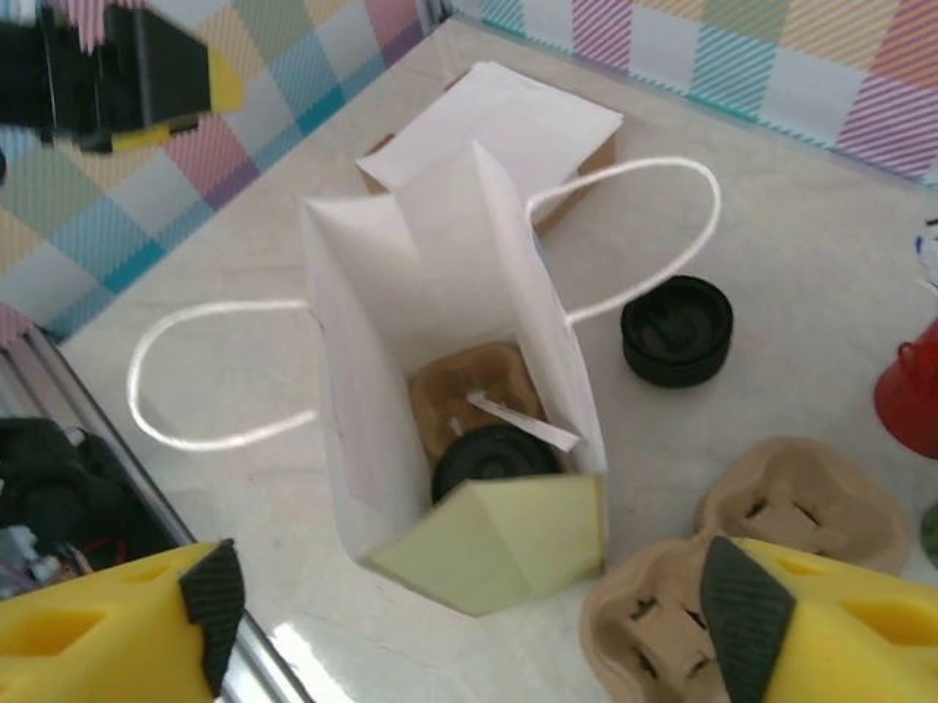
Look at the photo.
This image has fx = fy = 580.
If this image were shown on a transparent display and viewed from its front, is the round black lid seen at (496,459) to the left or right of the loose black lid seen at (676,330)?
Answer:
left
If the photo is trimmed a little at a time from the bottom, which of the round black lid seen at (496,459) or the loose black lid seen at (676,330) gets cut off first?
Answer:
the round black lid
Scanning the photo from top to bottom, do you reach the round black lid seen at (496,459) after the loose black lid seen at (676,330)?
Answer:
yes
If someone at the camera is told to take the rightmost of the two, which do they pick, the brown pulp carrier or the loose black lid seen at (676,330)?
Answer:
the loose black lid
